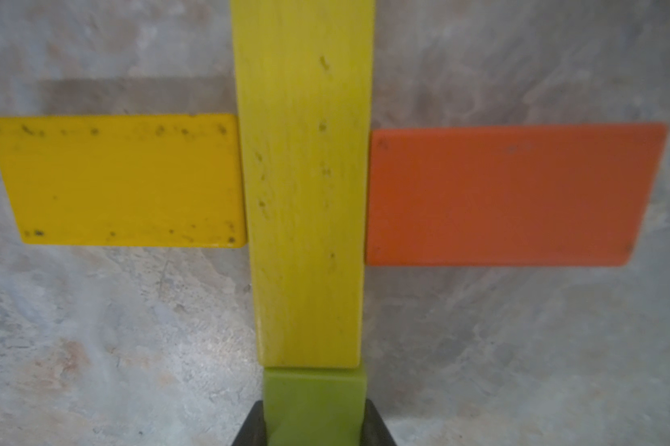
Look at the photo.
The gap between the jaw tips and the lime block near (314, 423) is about 0.018 m.
